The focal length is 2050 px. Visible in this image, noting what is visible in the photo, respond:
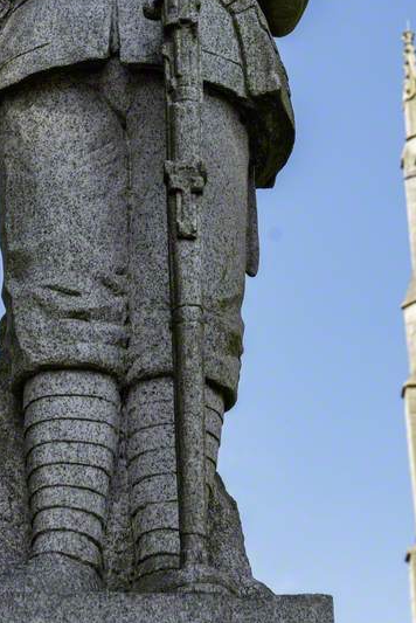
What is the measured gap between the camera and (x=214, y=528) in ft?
16.5

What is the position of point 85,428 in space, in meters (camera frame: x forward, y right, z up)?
(4.80, -0.29, -0.27)

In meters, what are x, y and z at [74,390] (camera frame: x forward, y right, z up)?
(4.83, -0.32, -0.19)

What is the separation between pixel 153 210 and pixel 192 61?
390mm

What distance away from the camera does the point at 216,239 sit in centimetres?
505

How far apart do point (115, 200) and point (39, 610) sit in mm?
1164

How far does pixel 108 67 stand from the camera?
17.0 ft

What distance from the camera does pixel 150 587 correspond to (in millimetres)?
4627

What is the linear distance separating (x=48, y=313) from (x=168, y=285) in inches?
11.7

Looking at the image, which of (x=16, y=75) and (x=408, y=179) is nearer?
(x=16, y=75)

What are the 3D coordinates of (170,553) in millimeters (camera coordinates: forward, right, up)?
(4699, -87, -549)

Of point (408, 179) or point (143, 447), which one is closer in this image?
point (143, 447)

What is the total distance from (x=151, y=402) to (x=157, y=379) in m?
0.06

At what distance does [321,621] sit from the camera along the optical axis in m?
4.49

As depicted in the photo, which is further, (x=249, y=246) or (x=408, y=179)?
(x=408, y=179)

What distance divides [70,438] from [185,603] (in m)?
0.57

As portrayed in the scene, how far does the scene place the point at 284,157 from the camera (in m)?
5.46

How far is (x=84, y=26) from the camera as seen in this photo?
16.9 feet

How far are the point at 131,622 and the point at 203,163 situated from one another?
1.17 m

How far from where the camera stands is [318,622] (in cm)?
448

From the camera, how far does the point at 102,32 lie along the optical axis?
16.9ft
